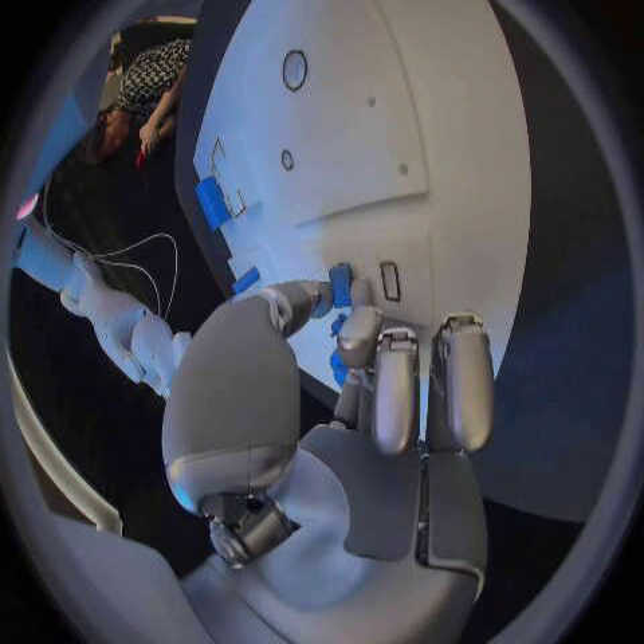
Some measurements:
Operator: The spot at (376,153) — depth?
Robot: 7.4 centimeters.
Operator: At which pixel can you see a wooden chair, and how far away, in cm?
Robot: Wooden chair not found.
Operator: The spot at (380,180) from the spot at (318,332), distance?
Robot: 16.7 centimeters.
